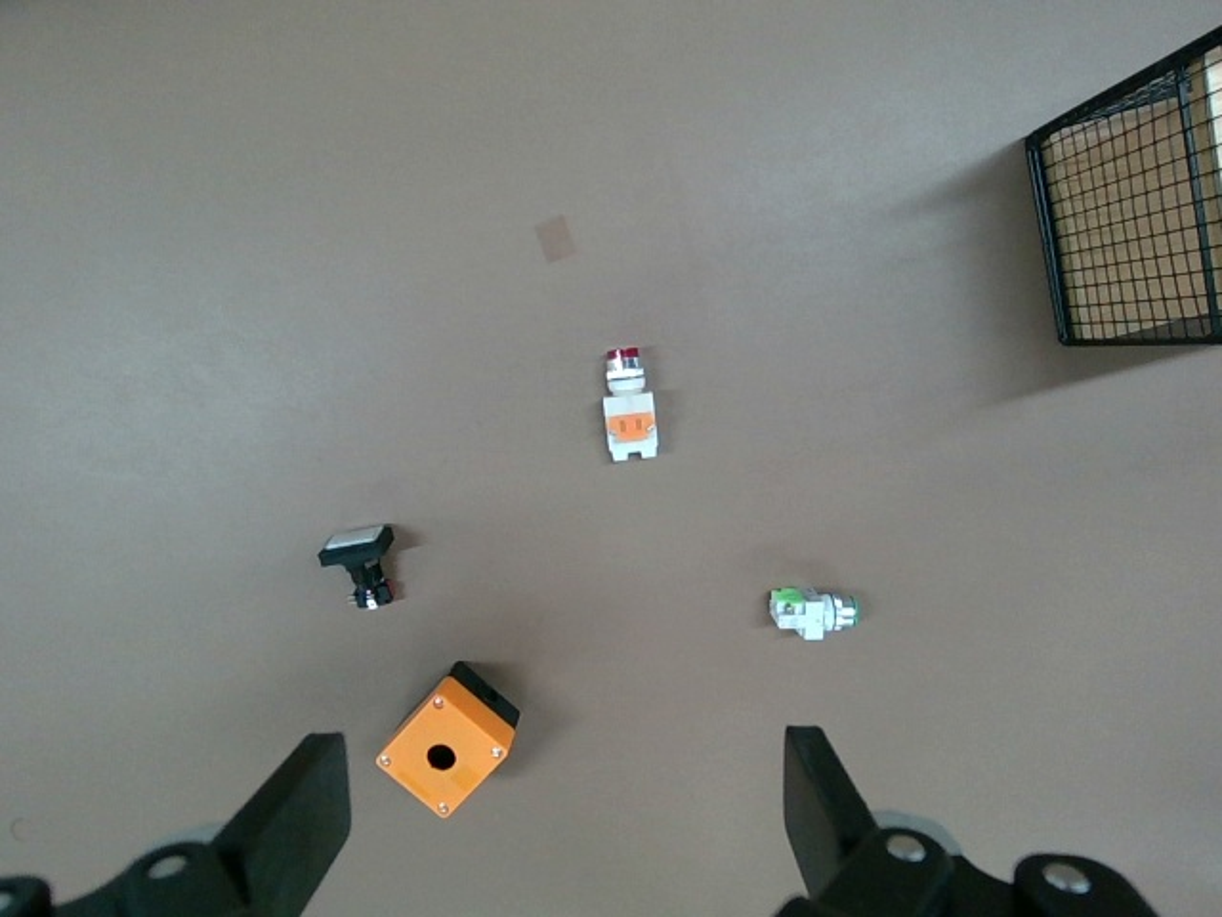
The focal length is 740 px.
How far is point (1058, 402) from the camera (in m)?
0.56
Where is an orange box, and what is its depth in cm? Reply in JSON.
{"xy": [455, 740], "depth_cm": 55.6}
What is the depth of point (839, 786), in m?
0.12
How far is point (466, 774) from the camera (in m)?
0.56
